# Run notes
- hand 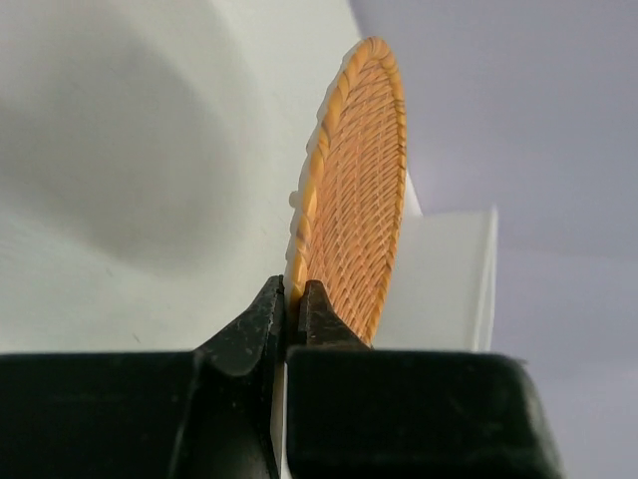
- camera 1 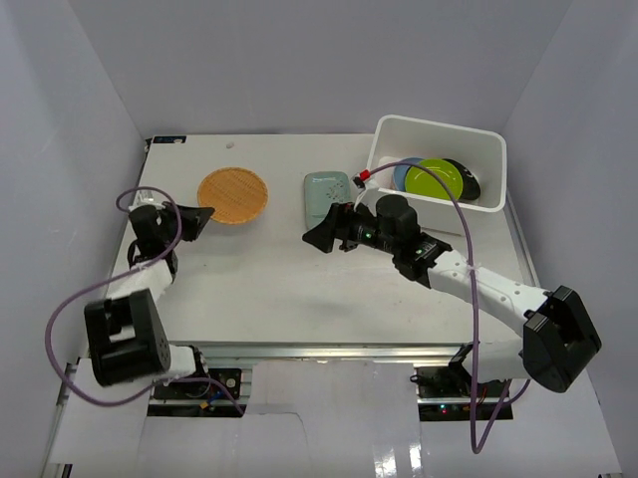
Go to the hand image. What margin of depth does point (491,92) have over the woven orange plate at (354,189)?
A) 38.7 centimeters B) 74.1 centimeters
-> A
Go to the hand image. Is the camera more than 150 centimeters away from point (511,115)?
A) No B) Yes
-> A
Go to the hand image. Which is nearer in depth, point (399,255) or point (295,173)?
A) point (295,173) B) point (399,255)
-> A
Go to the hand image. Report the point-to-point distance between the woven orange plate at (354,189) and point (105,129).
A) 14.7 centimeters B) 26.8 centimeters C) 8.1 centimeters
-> A
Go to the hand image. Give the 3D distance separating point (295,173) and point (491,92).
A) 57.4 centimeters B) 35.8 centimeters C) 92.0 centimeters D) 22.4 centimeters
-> B
